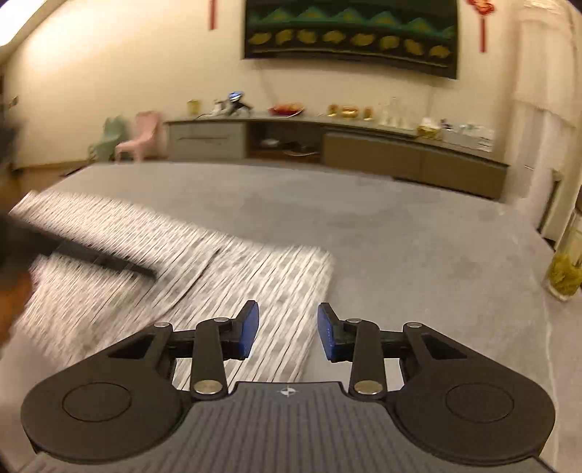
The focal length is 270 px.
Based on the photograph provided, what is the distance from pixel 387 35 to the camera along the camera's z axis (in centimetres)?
127.3

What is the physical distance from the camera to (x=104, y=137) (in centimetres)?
201.9

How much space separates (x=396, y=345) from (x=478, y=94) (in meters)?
2.21

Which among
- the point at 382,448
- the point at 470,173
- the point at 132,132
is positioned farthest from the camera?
the point at 132,132

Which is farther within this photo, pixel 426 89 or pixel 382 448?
pixel 426 89

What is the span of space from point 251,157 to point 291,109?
17.15 inches

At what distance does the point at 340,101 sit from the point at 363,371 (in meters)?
1.97

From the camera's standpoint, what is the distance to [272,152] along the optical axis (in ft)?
5.58

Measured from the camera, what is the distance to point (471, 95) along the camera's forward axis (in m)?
1.44

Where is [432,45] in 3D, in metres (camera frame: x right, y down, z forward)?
(0.904, -1.336, 1.236)

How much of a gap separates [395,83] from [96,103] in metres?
2.76

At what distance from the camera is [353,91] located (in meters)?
1.64

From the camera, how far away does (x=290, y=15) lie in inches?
50.70

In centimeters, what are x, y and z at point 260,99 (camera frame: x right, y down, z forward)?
(-25.3, -109.5, 178.0)

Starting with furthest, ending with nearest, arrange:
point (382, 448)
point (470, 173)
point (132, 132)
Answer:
point (132, 132), point (470, 173), point (382, 448)

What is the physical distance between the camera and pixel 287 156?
5.527ft

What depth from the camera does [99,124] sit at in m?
2.03

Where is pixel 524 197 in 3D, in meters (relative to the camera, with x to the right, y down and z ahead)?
(1.603, -0.352, 1.364)

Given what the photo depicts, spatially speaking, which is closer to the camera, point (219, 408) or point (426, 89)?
point (219, 408)

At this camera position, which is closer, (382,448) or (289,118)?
(382,448)

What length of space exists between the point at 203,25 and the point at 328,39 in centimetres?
98.6

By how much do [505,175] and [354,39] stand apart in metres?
1.39

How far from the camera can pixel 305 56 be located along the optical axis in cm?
148.7
